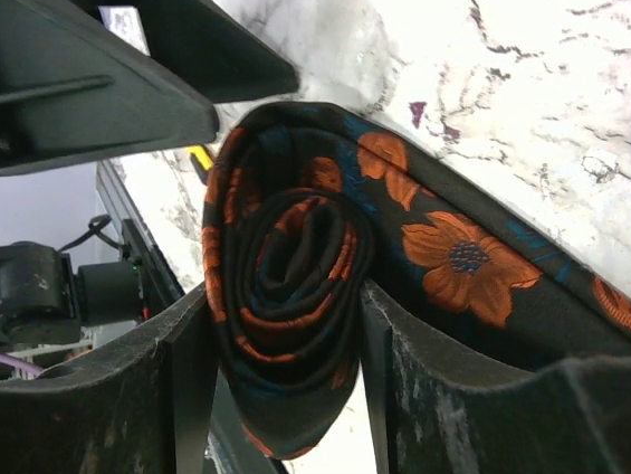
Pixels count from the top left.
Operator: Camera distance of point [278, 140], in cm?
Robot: about 16.5 cm
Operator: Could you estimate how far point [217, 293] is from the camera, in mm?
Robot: about 131 mm
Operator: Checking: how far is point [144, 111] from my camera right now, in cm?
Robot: about 13.4 cm
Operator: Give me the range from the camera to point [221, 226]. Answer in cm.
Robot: about 14.1 cm
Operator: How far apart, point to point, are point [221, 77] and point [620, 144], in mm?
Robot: about 171 mm
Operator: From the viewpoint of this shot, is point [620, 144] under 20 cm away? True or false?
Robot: true
